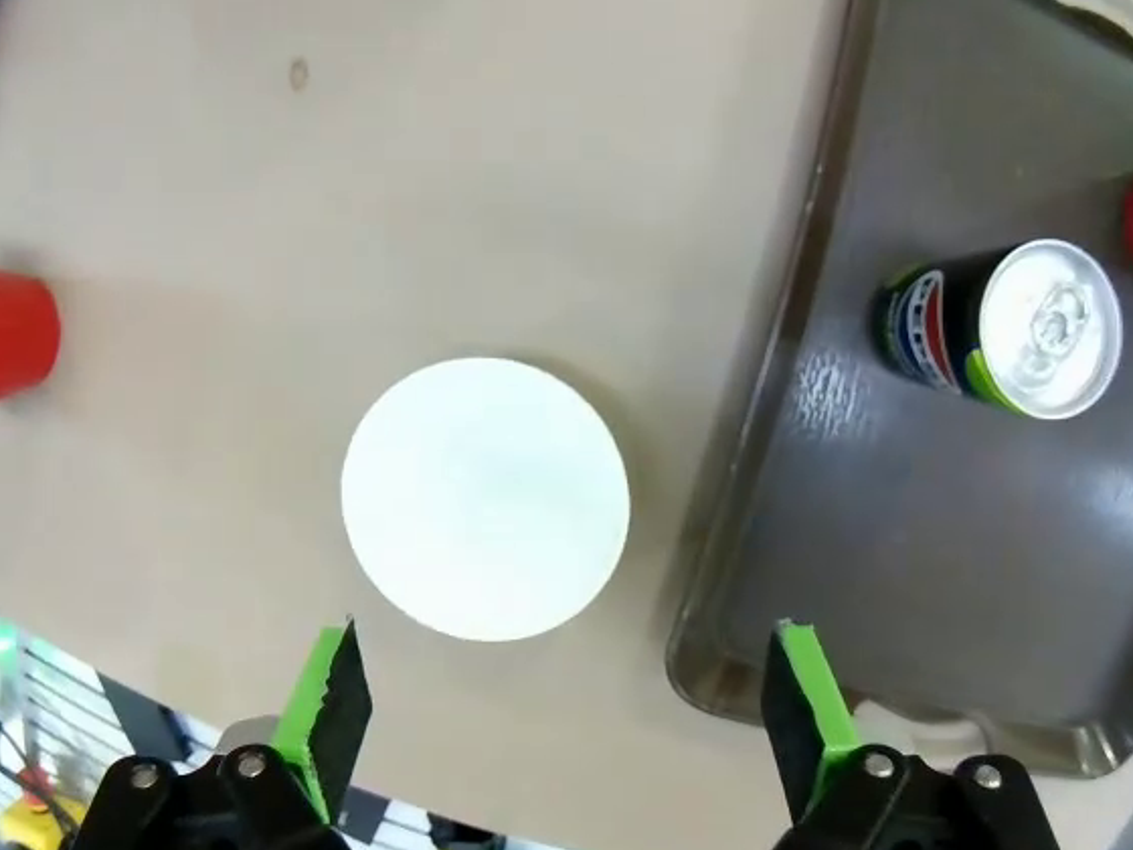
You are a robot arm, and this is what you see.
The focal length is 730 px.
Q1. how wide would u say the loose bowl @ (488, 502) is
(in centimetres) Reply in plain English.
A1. It measures about 11.2 cm.

